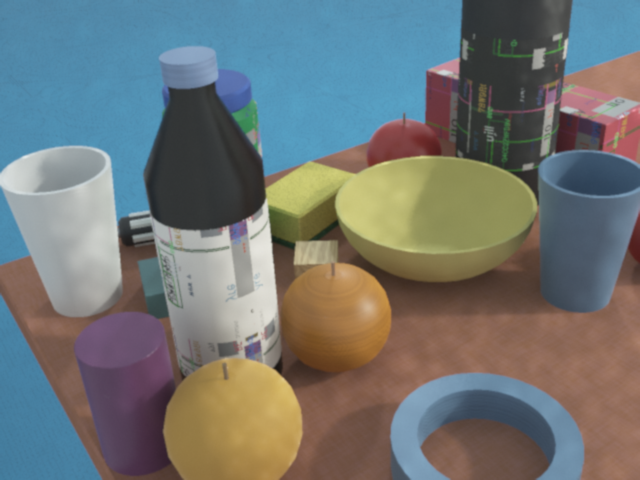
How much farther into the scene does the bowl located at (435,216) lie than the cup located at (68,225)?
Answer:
About 13.4 cm.
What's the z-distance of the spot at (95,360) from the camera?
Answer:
About 41.9 cm.
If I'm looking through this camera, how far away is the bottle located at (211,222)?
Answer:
About 43.3 cm.
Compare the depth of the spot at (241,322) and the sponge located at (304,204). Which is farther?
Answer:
The sponge located at (304,204).
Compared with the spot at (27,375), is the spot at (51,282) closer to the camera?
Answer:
Yep.
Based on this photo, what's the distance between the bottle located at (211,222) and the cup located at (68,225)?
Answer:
About 15.9 cm.
